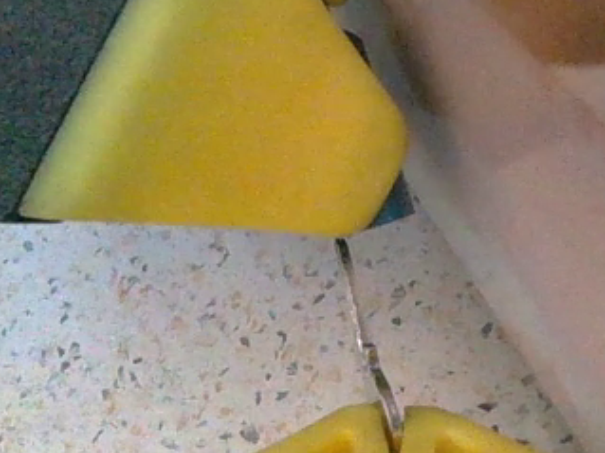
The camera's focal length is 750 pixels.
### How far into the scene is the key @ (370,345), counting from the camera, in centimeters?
15.5 cm

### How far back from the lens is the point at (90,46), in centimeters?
6.7 cm

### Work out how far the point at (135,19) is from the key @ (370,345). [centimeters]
10.2 cm

